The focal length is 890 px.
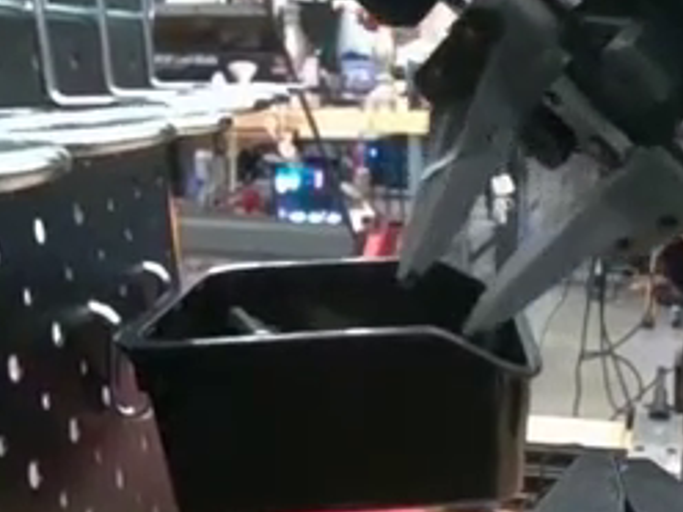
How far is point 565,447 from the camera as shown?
0.84 metres

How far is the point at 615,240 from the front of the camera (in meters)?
0.25

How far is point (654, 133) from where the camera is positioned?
24.5cm

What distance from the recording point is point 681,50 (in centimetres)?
24.5

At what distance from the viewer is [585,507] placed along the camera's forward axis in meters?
0.08

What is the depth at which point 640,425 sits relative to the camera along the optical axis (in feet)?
2.83

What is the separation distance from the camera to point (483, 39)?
279mm

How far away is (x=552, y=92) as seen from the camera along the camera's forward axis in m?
0.27

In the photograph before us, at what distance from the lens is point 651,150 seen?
244mm
